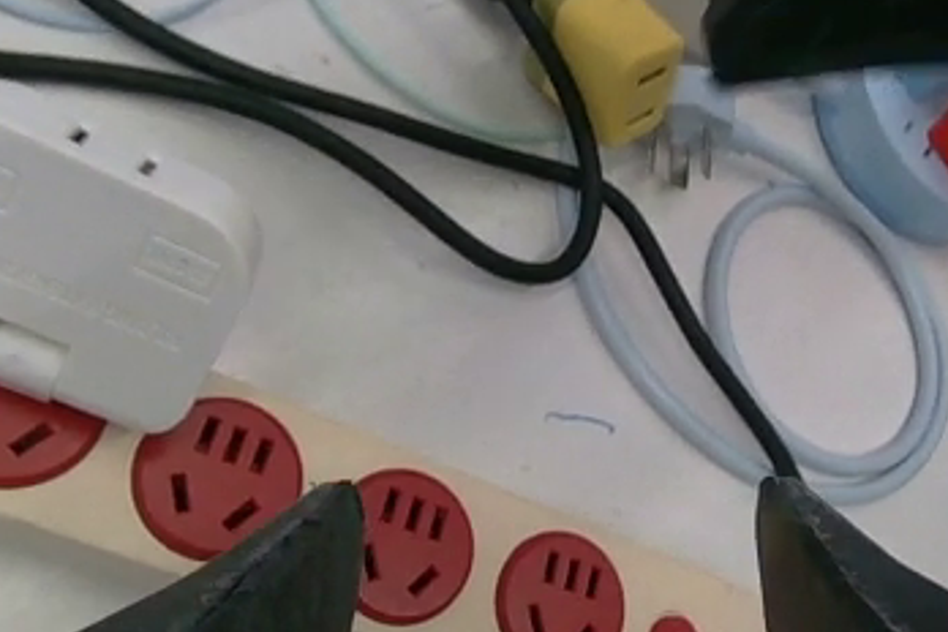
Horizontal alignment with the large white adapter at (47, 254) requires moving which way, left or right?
For the large white adapter at (47, 254), it's left.

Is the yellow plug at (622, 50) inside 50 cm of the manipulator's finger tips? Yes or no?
yes

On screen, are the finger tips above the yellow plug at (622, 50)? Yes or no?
No.

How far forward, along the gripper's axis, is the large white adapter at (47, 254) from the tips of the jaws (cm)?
Around 5.7 cm forward.

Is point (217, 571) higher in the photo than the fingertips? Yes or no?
No.

